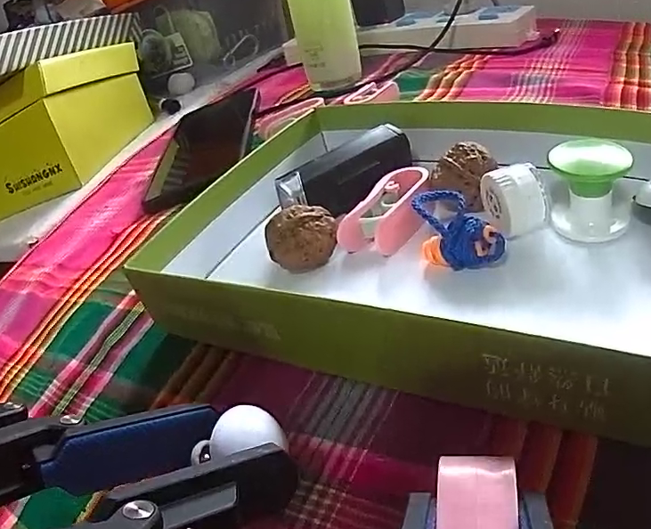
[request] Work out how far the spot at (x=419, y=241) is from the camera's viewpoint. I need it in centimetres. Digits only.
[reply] 22.7
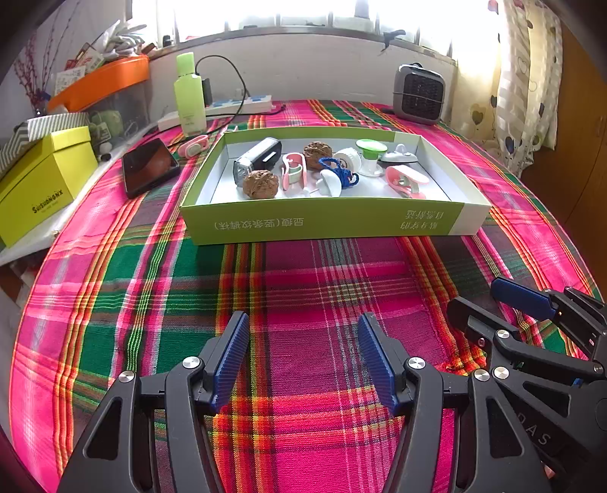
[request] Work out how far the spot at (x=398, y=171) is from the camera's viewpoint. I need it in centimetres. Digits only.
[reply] 19.6
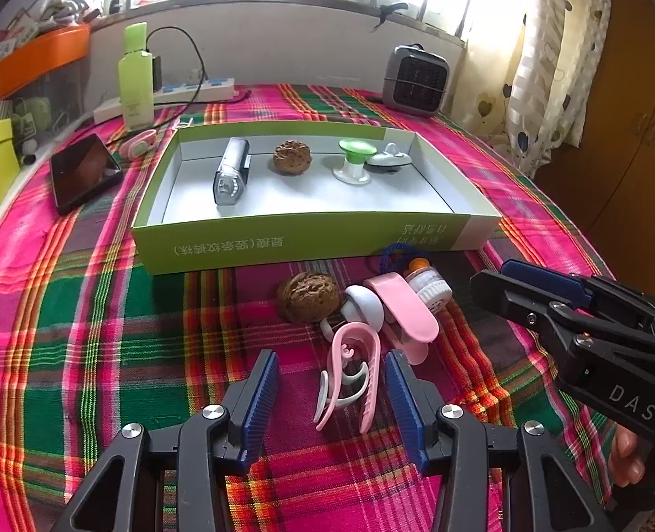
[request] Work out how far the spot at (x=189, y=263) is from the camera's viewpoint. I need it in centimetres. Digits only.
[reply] 14.5
